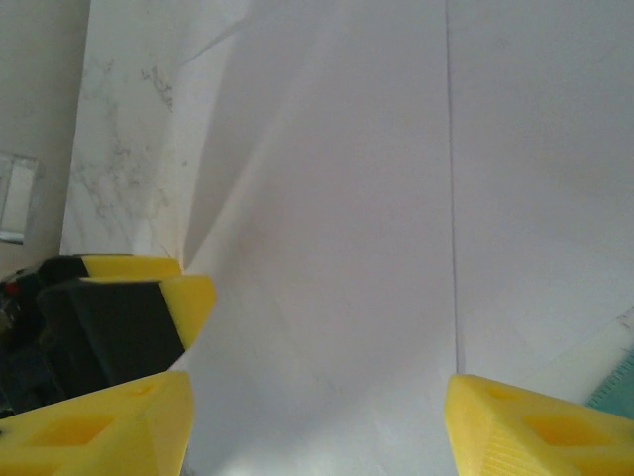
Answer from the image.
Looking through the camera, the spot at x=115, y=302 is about 16.4 cm away.
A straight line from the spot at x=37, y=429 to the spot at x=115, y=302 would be 10.7 cm long.
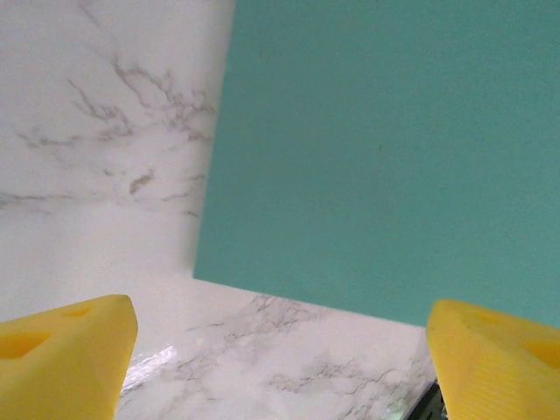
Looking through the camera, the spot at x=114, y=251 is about 17.0 cm away.
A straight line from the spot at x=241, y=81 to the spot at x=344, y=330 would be 21.8 cm long.
